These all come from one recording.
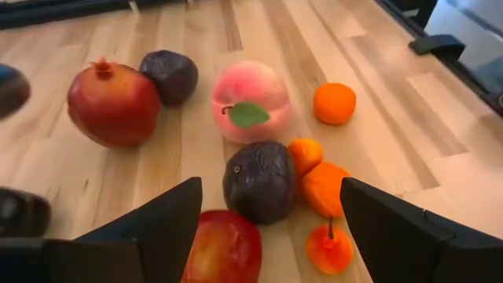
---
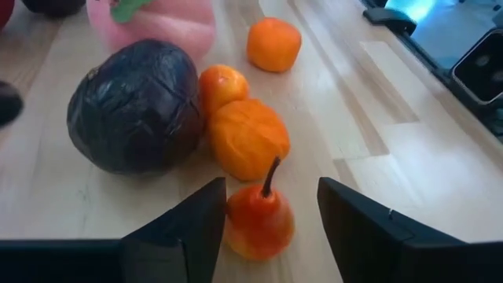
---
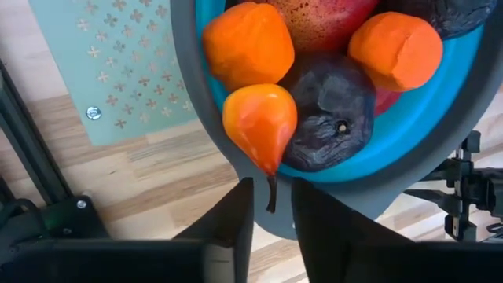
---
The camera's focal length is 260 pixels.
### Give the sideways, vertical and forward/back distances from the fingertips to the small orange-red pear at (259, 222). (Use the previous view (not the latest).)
0.7 cm to the left, 0.7 cm down and 1.4 cm back.

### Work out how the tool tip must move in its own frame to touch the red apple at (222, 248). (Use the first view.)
2.8 cm to the left, 5.5 cm down and 2.5 cm forward.

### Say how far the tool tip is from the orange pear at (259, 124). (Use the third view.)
About 2.9 cm.

